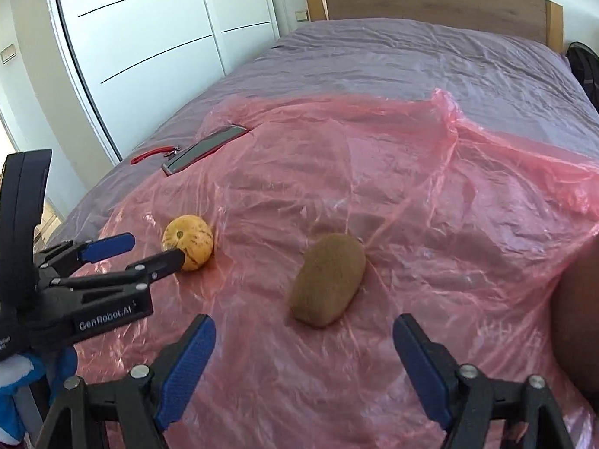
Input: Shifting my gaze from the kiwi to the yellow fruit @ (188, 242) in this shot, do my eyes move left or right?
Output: left
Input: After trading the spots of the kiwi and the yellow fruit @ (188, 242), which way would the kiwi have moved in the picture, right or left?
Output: left
